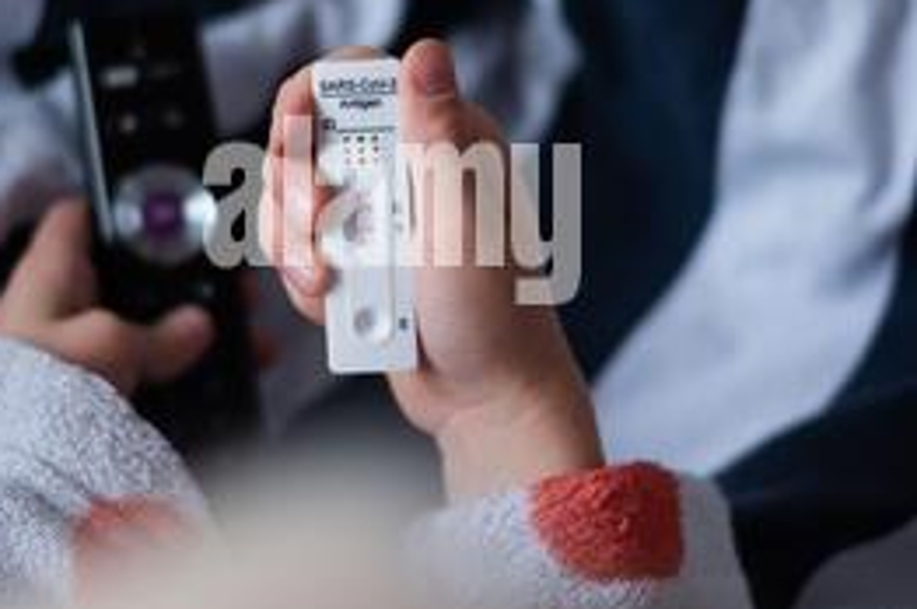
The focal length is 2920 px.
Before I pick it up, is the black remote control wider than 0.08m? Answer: No.
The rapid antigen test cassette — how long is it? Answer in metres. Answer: 0.066m.
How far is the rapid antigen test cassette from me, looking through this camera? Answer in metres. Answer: 0.627m.
